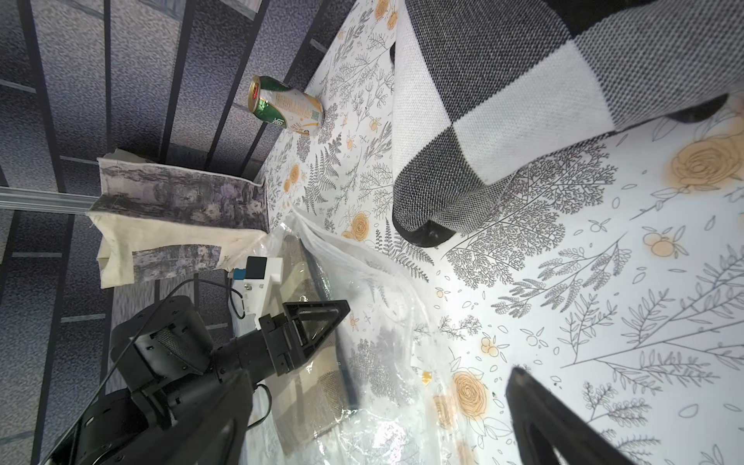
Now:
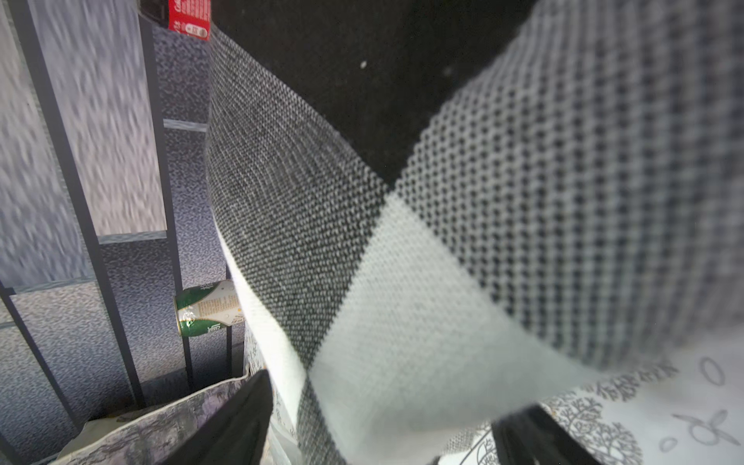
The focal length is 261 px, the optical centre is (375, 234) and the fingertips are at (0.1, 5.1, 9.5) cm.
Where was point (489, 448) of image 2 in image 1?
[480, 237]
